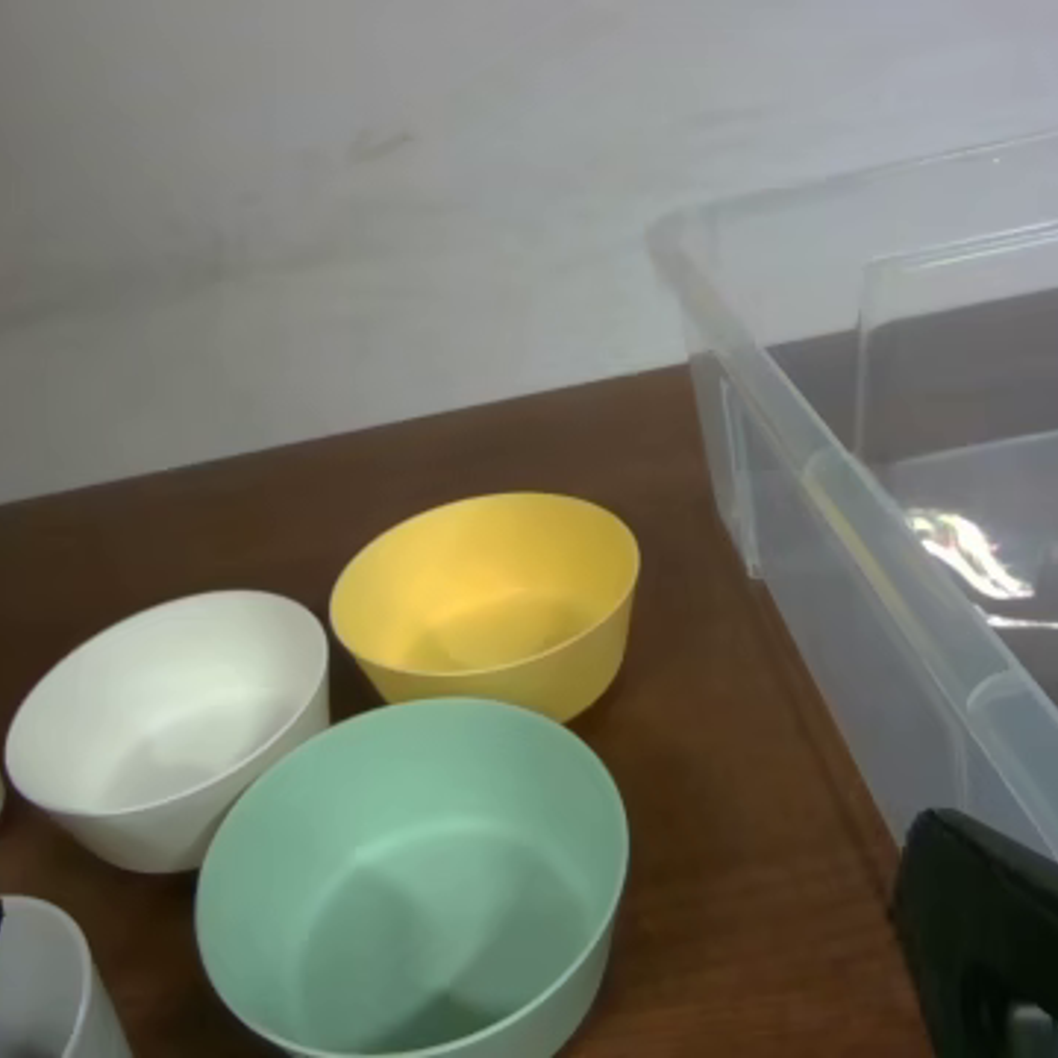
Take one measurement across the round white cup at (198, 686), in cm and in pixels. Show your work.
Physical size ≈ 11.6 cm
Endpoints: (69, 828), (279, 598)
Apparent size = √((279 − 69)² + (828 − 598)²) = 311 px
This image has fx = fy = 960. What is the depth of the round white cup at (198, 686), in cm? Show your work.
Distance = focal length × physical size ÷ apparent size = 960 × 11.6 ÷ 311 = 35.8 cm
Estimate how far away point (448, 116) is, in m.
0.543
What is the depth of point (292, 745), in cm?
31.2
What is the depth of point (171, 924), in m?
0.314
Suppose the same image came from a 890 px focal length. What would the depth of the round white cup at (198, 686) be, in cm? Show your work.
Distance = focal length × physical size ÷ apparent size = 890 × 11.6 ÷ 311 = 33.2 cm
